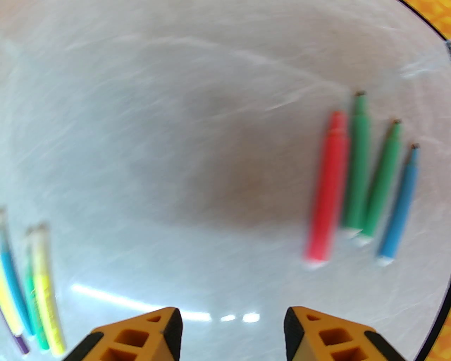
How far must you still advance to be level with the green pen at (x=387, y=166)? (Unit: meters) Close to 0.100 meters.
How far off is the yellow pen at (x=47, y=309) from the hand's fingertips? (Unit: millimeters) Something like 184 millimeters.
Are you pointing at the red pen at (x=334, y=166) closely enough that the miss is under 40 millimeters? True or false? false
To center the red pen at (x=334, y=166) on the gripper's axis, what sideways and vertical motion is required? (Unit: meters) You'd move 0.074 meters right and 0.030 meters up.
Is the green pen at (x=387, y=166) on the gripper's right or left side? That's right.
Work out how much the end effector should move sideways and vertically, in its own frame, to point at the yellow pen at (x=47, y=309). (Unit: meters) Move 0.168 meters left and 0.074 meters down.
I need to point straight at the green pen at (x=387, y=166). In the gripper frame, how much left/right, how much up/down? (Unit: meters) Move 0.132 meters right and 0.031 meters up.
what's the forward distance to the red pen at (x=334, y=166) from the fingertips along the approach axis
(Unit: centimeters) Something like 9.2 centimeters.
